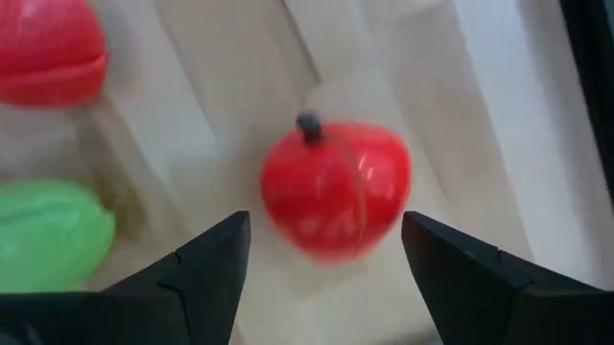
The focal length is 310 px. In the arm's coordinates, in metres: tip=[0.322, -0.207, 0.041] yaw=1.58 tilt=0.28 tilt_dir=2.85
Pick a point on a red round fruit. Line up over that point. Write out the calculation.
Red round fruit: at (336, 177)
Where the gripper would land: (336, 224)
Offset right in the picture ~ -0.001 m
Offset up in the picture ~ 0.017 m
Picture right, in the arm's axes = (cos(yaw), sin(yaw)) = (cos(1.58), sin(1.58)) = (-0.009, 1.000)
Picture up, in the arm's axes = (-sin(yaw), cos(yaw)) = (-1.000, -0.009)
Move = offset right * picture right + offset up * picture up = -0.001 * (-0.009, 1.000) + 0.017 * (-1.000, -0.009) = (-0.017, -0.001) m
Goal = tip + move = (0.322, -0.207) + (-0.017, -0.001) = (0.305, -0.208) m
Length of the move = sqrt((-0.017)**2 + (-0.001)**2) = 0.017 m
Already lined up (within 0.02 m)? 0.017 < 0.02, so yes
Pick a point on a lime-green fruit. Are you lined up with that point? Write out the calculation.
Lime-green fruit: at (56, 221)
Where the gripper would land: (336, 224)
Offset right in the picture ~ -0.099 m
Offset up in the picture ~ 0.000 m
Picture right, in the arm's axes = (cos(yaw), sin(yaw)) = (cos(1.58), sin(1.58)) = (-0.009, 1.000)
Picture up, in the arm's axes = (-sin(yaw), cos(yaw)) = (-1.000, -0.009)
Move = offset right * picture right + offset up * picture up = -0.099 * (-0.009, 1.000) + 0.000 * (-1.000, -0.009) = (0.001, -0.099) m
Goal = tip + move = (0.322, -0.207) + (0.001, -0.099) = (0.323, -0.306) m
Length of the move = sqrt(0.001**2 + (-0.099)**2) = 0.099 m
Lined up (within 0.02 m)? 0.099 >= 0.02, so no
